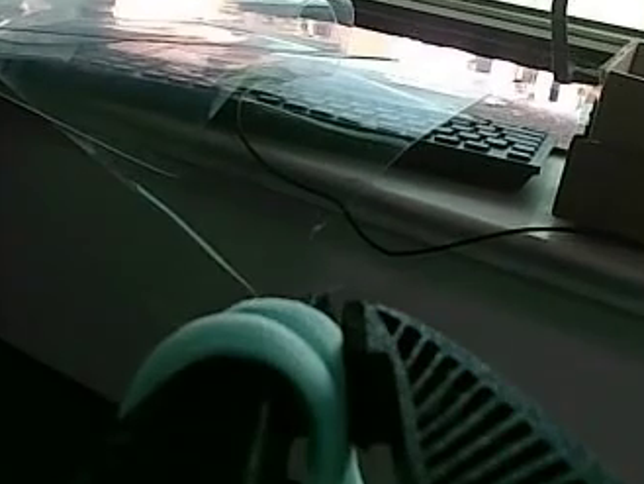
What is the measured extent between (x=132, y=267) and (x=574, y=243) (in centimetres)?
32.8

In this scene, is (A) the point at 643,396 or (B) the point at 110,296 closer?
(A) the point at 643,396

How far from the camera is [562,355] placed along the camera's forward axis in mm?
496

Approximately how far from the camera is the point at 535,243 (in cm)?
47.7

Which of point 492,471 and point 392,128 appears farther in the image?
point 392,128

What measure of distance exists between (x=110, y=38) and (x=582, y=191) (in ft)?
1.123

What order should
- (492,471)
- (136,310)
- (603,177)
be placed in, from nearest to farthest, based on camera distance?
(492,471) → (603,177) → (136,310)

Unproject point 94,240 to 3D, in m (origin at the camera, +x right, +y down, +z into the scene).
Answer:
(-0.165, -0.002, 0.667)

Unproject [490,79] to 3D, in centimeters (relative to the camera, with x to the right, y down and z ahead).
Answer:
(16.0, -15.4, 82.0)

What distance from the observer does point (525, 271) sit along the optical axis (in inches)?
19.15

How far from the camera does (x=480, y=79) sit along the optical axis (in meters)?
0.796

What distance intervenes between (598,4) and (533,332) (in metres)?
0.577

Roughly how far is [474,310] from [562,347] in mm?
55

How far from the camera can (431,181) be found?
532 millimetres

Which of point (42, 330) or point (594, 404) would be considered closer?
point (594, 404)

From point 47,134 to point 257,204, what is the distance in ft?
0.624

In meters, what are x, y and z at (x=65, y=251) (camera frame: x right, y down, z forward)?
(-0.191, 0.006, 0.689)

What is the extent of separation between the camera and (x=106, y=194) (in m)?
0.649

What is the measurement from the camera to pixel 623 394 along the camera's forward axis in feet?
1.594

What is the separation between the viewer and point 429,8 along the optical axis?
101.1cm

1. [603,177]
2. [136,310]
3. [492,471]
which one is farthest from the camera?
[136,310]

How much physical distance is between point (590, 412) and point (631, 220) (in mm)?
112

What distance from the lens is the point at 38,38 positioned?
61.2 centimetres
